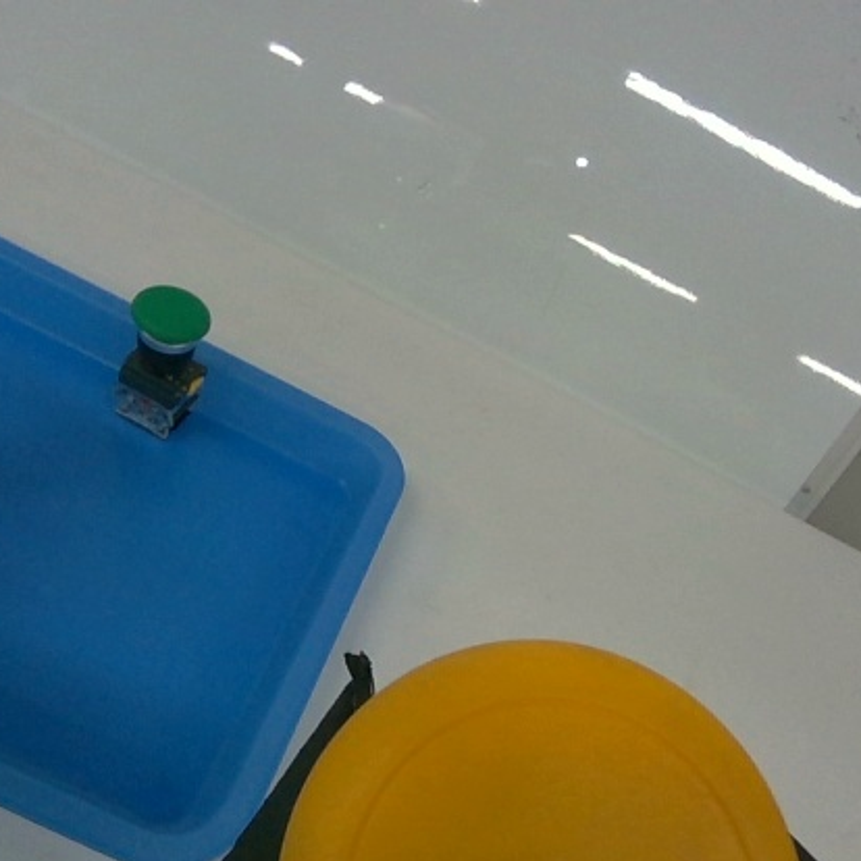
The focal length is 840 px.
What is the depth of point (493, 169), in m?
0.567
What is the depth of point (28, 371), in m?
0.442
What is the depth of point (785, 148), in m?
0.542
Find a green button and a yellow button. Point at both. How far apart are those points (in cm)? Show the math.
Green button: at (171, 340), depth ≈ 39.4 cm
Yellow button: at (541, 835), depth ≈ 6.3 cm
Offset in the image plane ≈ 16.5 cm
Depth offset = 39.4 - 6.3 = 33.1 cm
Straight-line distance = sqrt(offset in the image plane^2 + depth offset^2) = sqrt(16.5^2 + 33.1^2) = 37.0 cm
